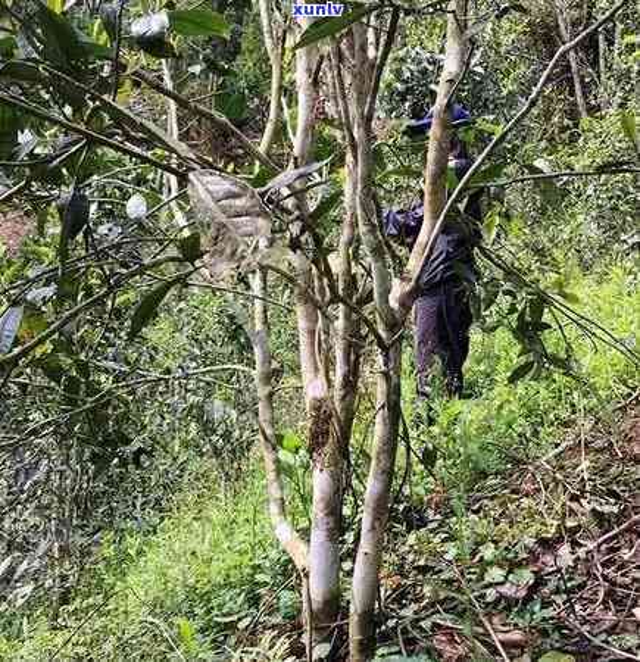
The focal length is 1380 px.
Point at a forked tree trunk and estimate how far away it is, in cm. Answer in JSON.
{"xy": [387, 369], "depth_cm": 451.9}
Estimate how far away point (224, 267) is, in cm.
339.3
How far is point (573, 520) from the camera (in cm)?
571.0
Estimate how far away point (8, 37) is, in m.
3.85
